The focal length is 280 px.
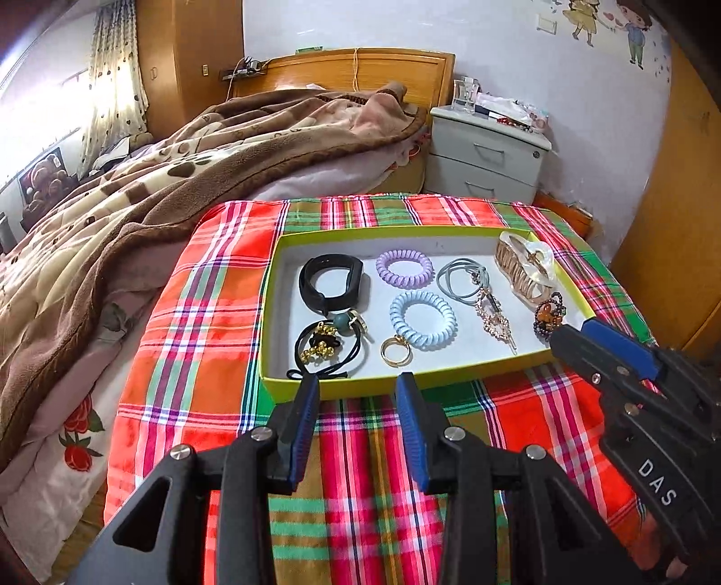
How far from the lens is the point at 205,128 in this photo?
0.87 metres

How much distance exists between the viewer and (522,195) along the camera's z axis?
0.74m

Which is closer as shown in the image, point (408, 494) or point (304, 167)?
point (408, 494)

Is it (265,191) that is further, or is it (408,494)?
(265,191)

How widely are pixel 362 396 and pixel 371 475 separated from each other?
0.172 feet

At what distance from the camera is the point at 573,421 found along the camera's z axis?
6.13 inches

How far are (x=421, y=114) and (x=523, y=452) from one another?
992 mm

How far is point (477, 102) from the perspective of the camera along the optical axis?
74.2 centimetres

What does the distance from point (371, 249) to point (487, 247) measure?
0.430ft

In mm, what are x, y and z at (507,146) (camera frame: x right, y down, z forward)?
(469, -505, 658)

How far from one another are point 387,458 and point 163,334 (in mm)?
209

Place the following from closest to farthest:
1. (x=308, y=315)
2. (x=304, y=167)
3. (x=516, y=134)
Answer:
(x=308, y=315) < (x=304, y=167) < (x=516, y=134)

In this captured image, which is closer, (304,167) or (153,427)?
(153,427)

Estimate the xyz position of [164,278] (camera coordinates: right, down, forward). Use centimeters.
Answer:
(-30.8, -5.0, 36.6)

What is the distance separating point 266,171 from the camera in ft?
1.50

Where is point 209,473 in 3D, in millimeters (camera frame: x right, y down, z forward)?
(-43, 48, 63)

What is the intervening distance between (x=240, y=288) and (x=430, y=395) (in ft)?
0.62

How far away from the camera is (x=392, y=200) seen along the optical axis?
13.98 inches

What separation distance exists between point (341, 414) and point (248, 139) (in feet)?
2.99

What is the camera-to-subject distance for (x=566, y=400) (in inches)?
6.62

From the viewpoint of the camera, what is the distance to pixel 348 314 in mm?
207

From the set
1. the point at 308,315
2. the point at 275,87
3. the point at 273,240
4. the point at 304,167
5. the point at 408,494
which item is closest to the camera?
the point at 408,494

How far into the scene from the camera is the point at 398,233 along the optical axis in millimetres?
260
